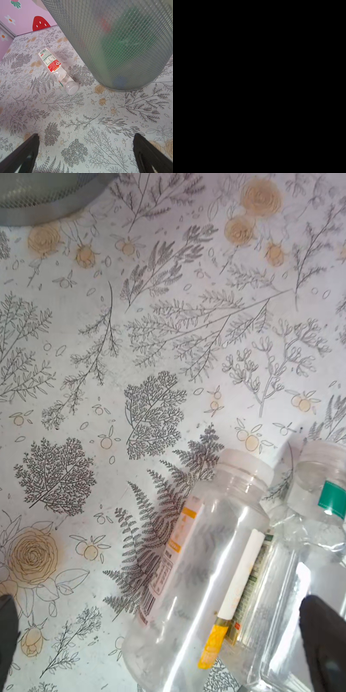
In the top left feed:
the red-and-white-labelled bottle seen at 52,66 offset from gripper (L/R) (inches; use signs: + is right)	-4.3
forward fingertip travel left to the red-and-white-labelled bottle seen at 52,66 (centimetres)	25.5
